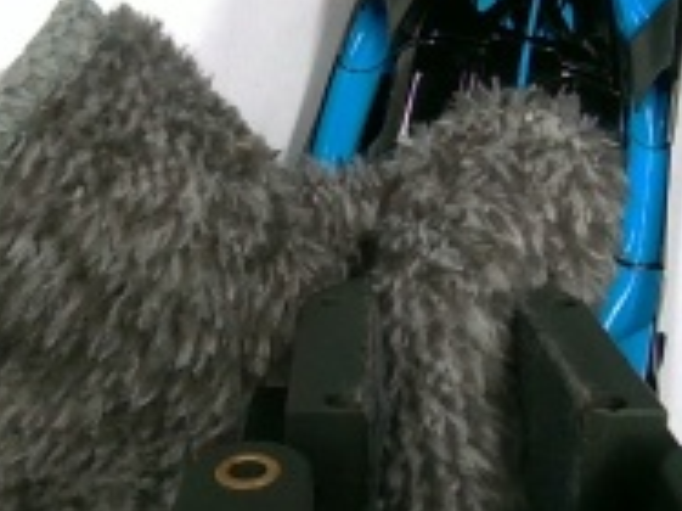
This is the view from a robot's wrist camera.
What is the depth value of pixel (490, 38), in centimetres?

14.6

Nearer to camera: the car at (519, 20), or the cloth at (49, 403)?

cloth

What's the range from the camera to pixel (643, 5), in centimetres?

14.7

